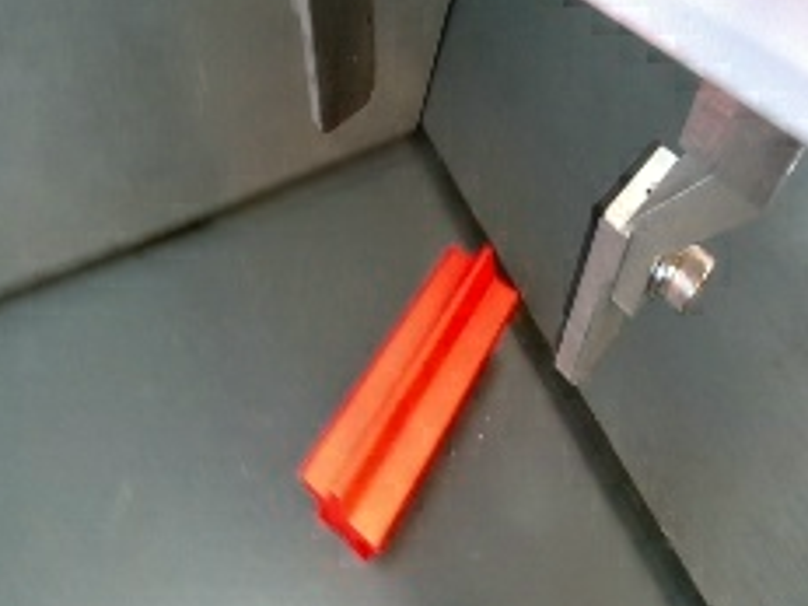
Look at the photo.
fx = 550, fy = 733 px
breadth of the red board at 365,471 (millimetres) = 35
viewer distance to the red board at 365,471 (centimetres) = 19.0
